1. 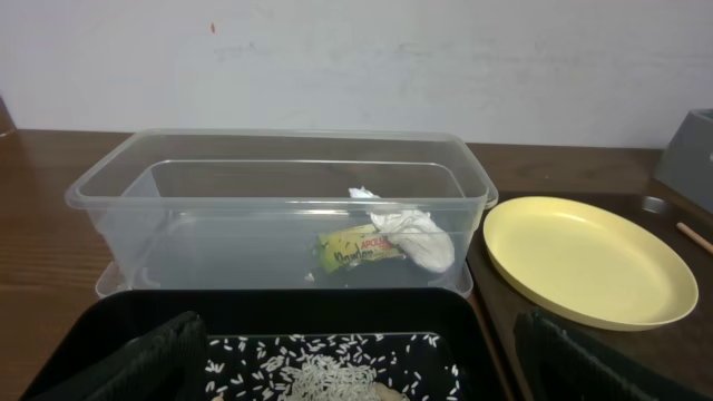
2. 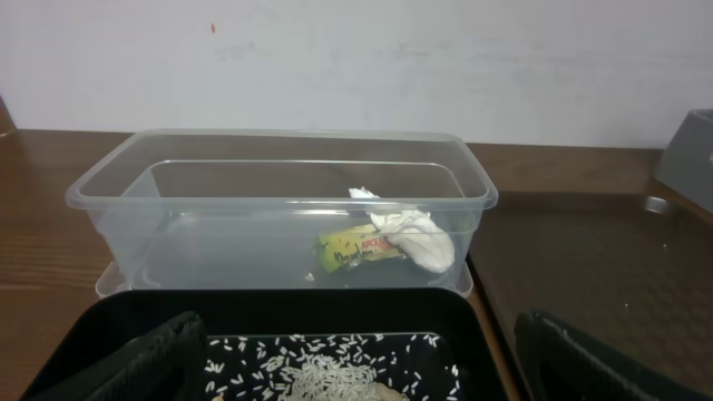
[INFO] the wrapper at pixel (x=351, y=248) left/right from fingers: 0.6 centimetres left.
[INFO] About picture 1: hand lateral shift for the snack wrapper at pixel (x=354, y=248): 0.3 centimetres left.
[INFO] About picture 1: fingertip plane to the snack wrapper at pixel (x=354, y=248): 17.1 centimetres.
